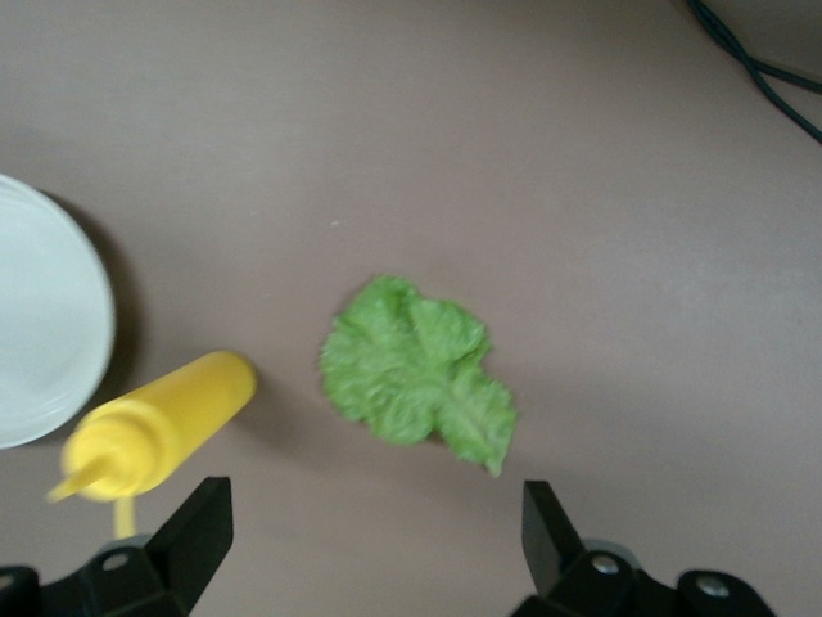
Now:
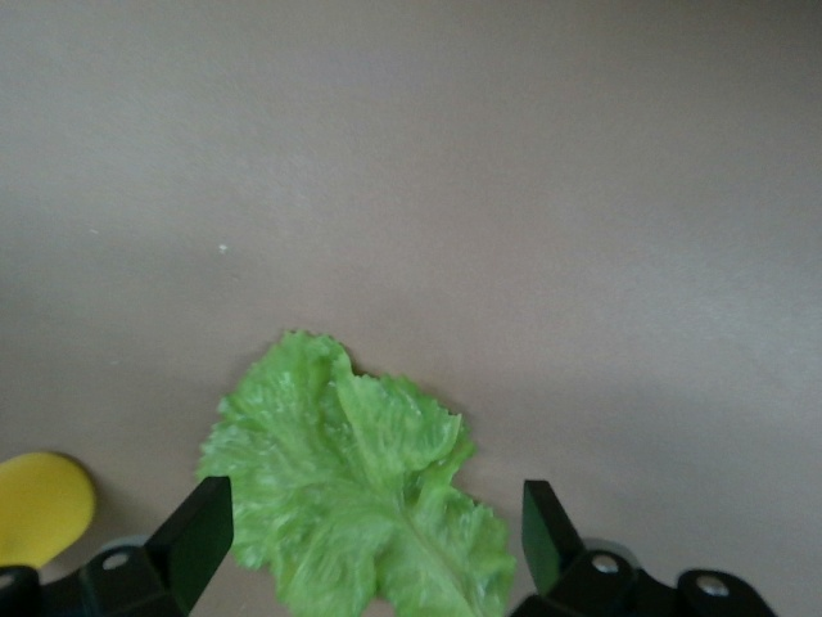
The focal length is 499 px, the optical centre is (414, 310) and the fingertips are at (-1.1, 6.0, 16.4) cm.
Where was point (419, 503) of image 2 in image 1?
[457, 378]
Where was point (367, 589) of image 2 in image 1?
[428, 426]
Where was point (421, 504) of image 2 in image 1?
[459, 379]
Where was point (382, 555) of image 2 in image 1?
[436, 408]
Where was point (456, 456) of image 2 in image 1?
[480, 351]
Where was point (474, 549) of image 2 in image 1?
[489, 409]
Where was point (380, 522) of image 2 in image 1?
[434, 389]
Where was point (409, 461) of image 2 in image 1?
[452, 353]
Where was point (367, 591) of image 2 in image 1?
[428, 428]
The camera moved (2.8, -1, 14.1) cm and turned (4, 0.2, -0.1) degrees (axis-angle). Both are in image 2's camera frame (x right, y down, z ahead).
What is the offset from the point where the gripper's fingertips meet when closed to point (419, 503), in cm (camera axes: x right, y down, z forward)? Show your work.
Match in image 1: (457, 378)
Lens distortion: small
Without the rotation = (457, 378) rotated by (-4, -0.2, 0.1) degrees = (456, 414)
Shift in y = 414 - 503 = -89 px
Pixels from centre = 414 - 310 = 104 px
Depth = (focal length × move down - pixels from centre × move ahead) / shift = (499 × (-1) - 104 × 14.1) / (-89) = (-499 - 1466.4) / (-89) = -1965.4 / (-89) = 22.1 cm
Right of the camera = (x - centre x) × depth / focal length = (419 - 414) × 22.1 / 499 = 0.2 cm
Down from the camera = (y - centre y) × depth / focal length = (503 - 310) × 22.1 / 499 = 8.5 cm
Offset = (right, down, depth) - fingertips = (0.2, 8.5, 22.1) - (-1.1, 6.0, 16.4) = (1.3, 2.5, 5.7) cm
Would the fingertips close on that exact spot? no
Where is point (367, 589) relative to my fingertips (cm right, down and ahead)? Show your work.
Match in image 1: (428, 426)
Lens distortion: small
Without the rotation = (428, 426) rotated by (-4, -0.2, 0.1) degrees = (426, 463)
Shift in y = 463 - 589 = -126 px
Pixels from centre = 463 - 310 = 153 px
Depth = (focal length × move down - pixels from centre × move ahead) / shift = (499 × (-1) - 153 × 14.1) / (-126) = (-499 - 2157.3) / (-126) = -2656.3 / (-126) = 21.1 cm
Right of the camera = (x - centre x) × depth / focal length = (367 - 414) × 21.1 / 499 = -2.0 cm
Down from the camera = (y - centre y) × depth / focal length = (589 - 310) × 21.1 / 499 = 11.8 cm
Offset = (right, down, depth) - fingertips = (-2.0, 11.8, 21.1) - (-1.1, 6.0, 16.4) = (-0.9, 5.8, 4.7) cm
Would the fingertips close on that exact spot? no
